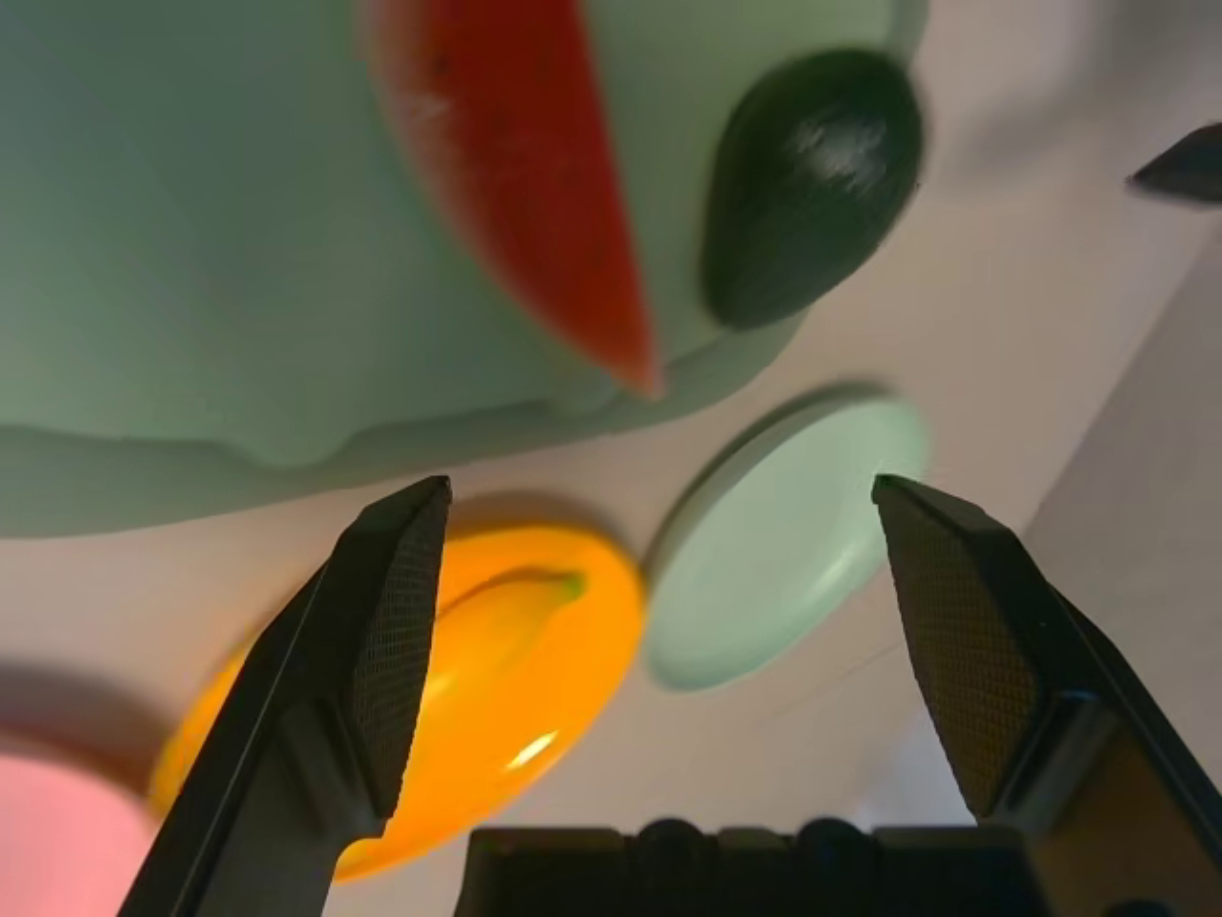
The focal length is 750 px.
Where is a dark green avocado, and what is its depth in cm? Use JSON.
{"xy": [821, 151], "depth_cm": 21.6}
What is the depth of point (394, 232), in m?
0.198
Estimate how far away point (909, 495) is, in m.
0.113
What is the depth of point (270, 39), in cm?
16.1
